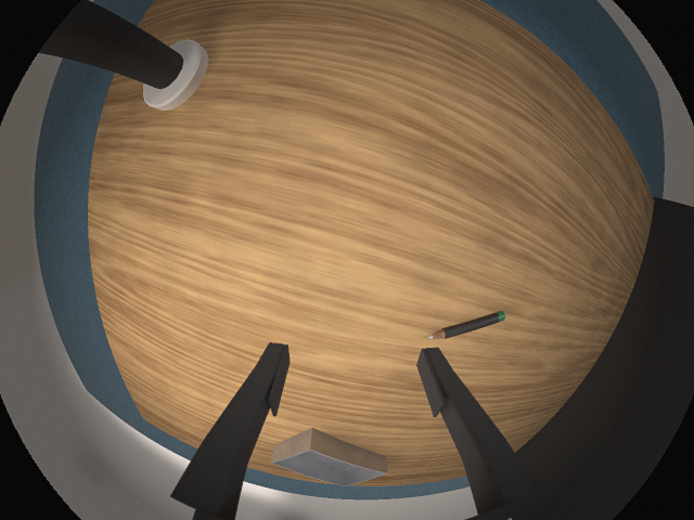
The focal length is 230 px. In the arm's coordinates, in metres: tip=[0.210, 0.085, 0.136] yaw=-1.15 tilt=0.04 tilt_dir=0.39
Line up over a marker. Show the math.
Marker: at (470, 325)
Where the gripper would land: (349, 272)
Gap right in the image ≈ 0.146 m
Gap up in the image ≈ -0.058 m
Image right, in the arm's axes = (cos(yaw), sin(yaw)) = (cos(-1.15), sin(-1.15)) = (0.408, -0.913)
Image up, in the arm's axes = (-sin(yaw), cos(yaw)) = (0.913, 0.408)
Move = gap right · image right + gap up · image up = 0.146 · (0.408, -0.913) + (-0.058) · (0.913, 0.408) = (0.007, -0.157) m
New position = tip + move = (0.210, 0.085) + (0.007, -0.157) = (0.217, -0.072) m
Length of the move = √(0.007² + (-0.157)²) = 0.157 m
Lined up before moving (within 0.02 m)? 0.157 ≥ 0.02, so no
